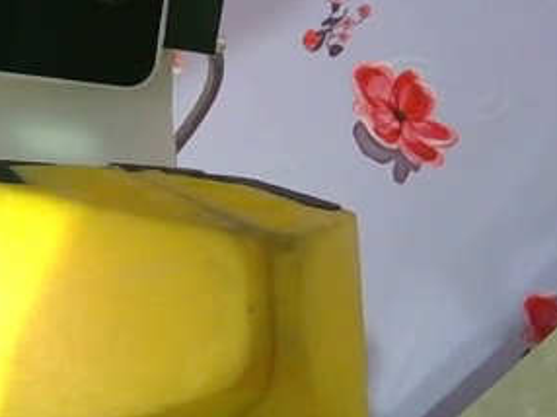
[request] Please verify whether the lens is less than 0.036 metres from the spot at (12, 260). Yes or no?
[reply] No
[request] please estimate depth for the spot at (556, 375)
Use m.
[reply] About 0.63 metres
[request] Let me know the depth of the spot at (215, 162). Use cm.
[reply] About 72 centimetres
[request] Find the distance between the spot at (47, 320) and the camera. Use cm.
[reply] About 7 centimetres
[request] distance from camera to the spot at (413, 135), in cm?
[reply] About 74 centimetres
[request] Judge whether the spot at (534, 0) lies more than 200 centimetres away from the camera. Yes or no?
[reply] No
